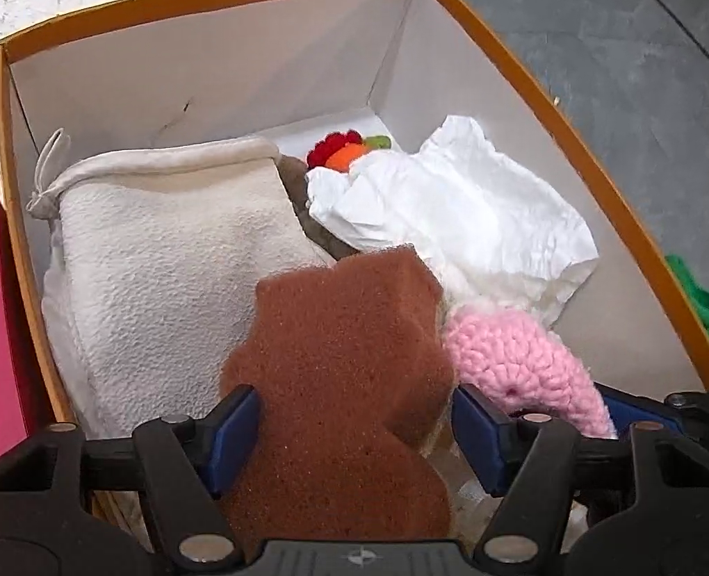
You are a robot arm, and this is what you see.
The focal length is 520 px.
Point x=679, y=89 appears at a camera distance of 1190 mm.
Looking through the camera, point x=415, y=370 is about 127 mm away.
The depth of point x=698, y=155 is 1068 mm.
